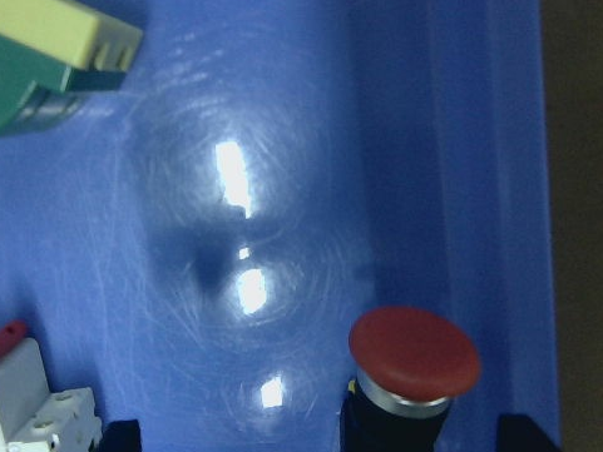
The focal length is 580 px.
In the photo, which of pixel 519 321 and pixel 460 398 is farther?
pixel 460 398

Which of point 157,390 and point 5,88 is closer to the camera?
point 5,88

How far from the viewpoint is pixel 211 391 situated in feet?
0.717

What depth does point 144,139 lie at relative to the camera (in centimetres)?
20.0

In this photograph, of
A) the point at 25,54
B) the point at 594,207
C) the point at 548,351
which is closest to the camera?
the point at 25,54

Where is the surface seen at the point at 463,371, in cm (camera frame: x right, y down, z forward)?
(4.6, 4.2, 17.0)

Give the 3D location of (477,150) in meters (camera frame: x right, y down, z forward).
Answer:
(0.056, -0.024, 0.189)

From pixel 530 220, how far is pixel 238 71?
10.5 cm

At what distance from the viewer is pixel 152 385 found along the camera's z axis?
0.218m

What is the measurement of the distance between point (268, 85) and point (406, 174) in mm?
56

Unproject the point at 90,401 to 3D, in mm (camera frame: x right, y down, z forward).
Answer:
(-79, 66, 214)

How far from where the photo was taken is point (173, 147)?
7.90 inches

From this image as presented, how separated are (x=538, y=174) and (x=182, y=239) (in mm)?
118

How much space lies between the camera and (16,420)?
19.0 cm

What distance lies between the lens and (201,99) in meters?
0.198

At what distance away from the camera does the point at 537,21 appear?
16.5cm

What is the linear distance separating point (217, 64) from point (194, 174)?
0.126ft

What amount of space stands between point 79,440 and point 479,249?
0.153m

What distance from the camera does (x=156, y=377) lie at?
0.713ft

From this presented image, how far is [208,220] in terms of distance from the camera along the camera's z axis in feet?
0.676

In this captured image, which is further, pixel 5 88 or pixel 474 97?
pixel 474 97

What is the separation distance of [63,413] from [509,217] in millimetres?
162

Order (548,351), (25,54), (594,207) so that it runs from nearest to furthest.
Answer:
(25,54), (548,351), (594,207)
